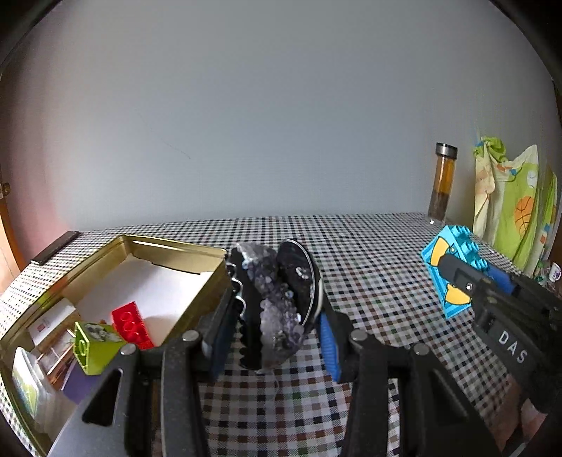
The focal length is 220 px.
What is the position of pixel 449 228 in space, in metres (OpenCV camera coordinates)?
(0.130, -0.009, 0.121)

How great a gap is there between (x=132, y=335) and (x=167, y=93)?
1.427 ft

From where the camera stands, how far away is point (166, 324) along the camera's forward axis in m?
0.187

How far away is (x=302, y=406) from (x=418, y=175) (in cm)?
57.4

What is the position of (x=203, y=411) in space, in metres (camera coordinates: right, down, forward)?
(-0.053, 0.129, 0.116)

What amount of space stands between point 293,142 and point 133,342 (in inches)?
16.54

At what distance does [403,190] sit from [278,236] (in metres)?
0.362

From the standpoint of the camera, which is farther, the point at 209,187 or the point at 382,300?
the point at 209,187

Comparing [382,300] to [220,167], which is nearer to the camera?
[382,300]

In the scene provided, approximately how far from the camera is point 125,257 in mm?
275

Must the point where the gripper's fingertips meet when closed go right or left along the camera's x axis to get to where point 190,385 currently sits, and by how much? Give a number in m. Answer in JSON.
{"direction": "left", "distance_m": 0.025}

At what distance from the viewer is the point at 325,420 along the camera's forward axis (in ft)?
0.369

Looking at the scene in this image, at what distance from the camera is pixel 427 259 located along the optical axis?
141 millimetres

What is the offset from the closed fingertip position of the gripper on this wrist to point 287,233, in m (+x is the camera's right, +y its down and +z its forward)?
(0.022, -0.047, 0.259)

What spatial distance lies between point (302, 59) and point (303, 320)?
1.523 ft

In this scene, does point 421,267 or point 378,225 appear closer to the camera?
point 421,267

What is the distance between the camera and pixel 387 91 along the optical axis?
1.170ft

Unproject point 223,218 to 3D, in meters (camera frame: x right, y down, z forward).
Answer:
(-0.114, -0.048, 0.465)

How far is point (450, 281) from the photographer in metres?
0.109

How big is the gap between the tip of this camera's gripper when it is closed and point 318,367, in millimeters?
87

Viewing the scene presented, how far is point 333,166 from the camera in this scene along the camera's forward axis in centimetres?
43.3

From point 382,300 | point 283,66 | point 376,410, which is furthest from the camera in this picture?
point 283,66

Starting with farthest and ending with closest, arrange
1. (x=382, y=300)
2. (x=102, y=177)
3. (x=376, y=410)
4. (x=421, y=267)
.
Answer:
(x=102, y=177) → (x=421, y=267) → (x=382, y=300) → (x=376, y=410)

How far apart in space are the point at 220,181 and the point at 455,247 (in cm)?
41.6

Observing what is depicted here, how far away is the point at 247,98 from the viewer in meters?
0.353

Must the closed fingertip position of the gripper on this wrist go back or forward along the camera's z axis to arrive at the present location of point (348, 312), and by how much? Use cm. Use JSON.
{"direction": "forward", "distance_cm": 8.4}

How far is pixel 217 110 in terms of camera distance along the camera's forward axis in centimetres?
35.8
